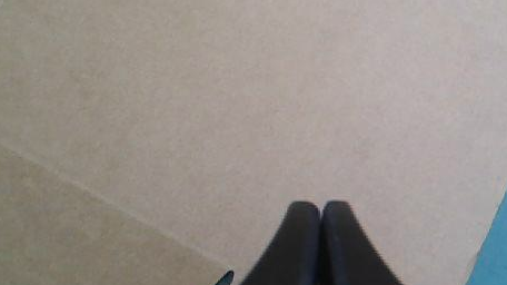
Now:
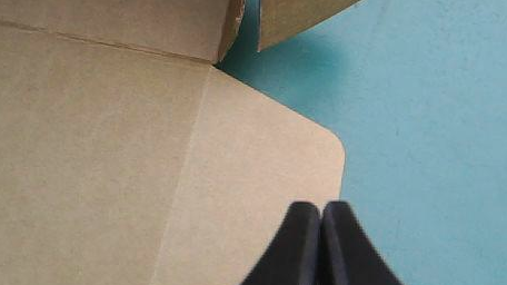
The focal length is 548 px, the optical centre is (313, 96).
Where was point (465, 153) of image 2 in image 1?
out of view
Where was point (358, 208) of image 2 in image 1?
[494, 219]
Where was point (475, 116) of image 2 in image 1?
out of view
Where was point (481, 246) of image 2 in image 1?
out of view
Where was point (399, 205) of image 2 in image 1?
out of view
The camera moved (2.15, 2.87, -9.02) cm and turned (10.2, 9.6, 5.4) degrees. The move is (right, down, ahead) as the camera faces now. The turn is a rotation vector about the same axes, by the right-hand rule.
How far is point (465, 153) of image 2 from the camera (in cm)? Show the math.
Match in image 1: out of view, so can't triangulate
Depth by eye ≈ 38.2 cm
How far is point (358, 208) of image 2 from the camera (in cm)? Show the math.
Match in image 1: (494, 219)
Lens distortion: small
Without the rotation = (494, 219) rotated by (-10.2, -9.6, -5.4) degrees = (419, 305)
Shift in y = 305 − 208 = 97 px
Pixels from centre = 305 − 96 = 209 px
Depth = (focal length × move down − pixels from centre × move ahead) / shift = (548 × 2.87 − 209 × (-9.02)) / 97 = (1572.76 − (-1885.18)) / 97 = 3457.94 / 97 = 35.6 cm
